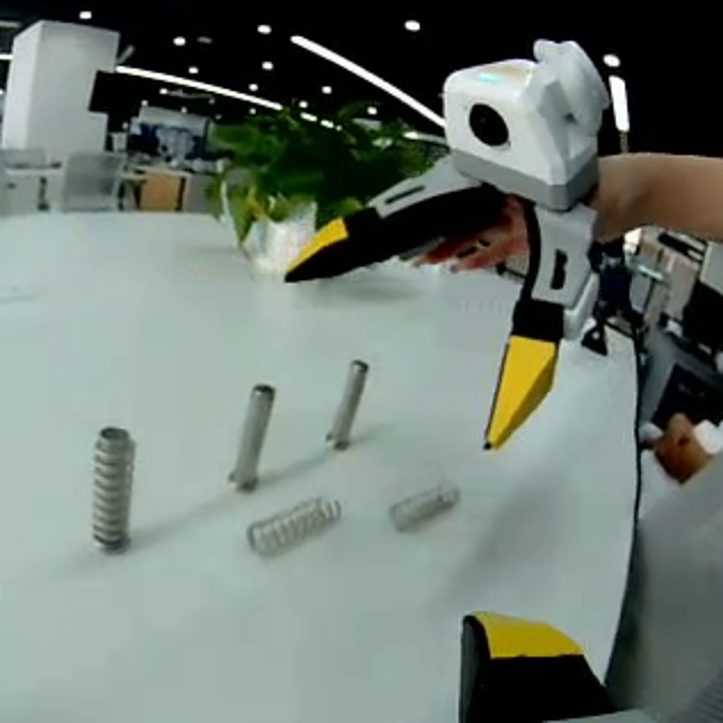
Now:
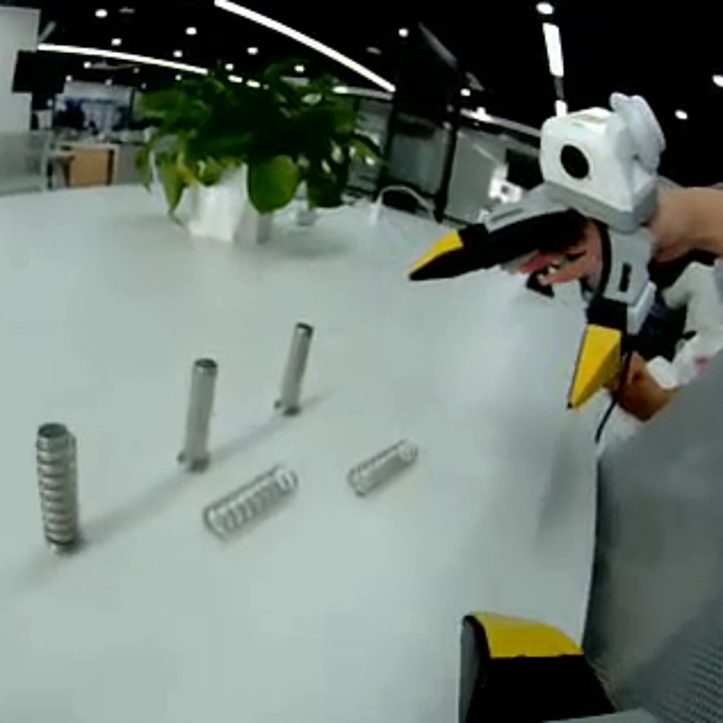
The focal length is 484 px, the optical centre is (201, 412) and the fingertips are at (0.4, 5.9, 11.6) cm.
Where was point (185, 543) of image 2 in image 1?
[228, 559]
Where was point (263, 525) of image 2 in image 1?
[305, 549]
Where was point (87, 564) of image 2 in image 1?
[131, 569]
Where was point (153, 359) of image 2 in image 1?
[212, 382]
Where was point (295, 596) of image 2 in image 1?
[328, 617]
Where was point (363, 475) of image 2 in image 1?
[405, 512]
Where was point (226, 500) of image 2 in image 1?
[271, 521]
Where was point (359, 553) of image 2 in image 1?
[395, 585]
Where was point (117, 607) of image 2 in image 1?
[155, 611]
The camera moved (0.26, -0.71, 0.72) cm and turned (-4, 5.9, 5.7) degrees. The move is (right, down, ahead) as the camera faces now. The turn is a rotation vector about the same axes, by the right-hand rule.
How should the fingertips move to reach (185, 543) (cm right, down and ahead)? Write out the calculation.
In image 1: (228, 559)
Lens distortion: small
With the camera's turn undone = (228, 559) rotated by (4, -5.9, -5.7) degrees = (191, 522)
Parallax in y = 522 − 543 = -21 px
Pixels from centre = 522 − 412 = 110 px
Depth = (focal length × move down − pixels from centre × move ahead) / parallax = (484 × (-0.71) − 110 × 0.72) / (-21) = (-343.64 − 79.2) / (-21) = -422.84 / (-21) = 20.1 cm
Right of the camera ≈ -0.7 cm
Down from the camera ≈ 5.6 cm
Offset = (right, down, depth) − fingertips = (-0.7, 5.6, 20.1) − (0.4, 5.9, 11.6) = (-1.1, -0.3, 8.5) cm
Between the fingers? no
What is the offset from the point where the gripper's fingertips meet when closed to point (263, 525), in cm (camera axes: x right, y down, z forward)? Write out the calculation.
In image 1: (305, 549)
Lens distortion: too large to triangulate
Depth by eye ≈ 22.0 cm
Right of the camera ≈ 2.9 cm
Down from the camera ≈ 5.3 cm
Offset = (right, down, depth) − fingertips = (2.9, 5.3, 22.0) − (0.4, 5.9, 11.6) = (2.5, -0.6, 10.4) cm
Between the fingers? no
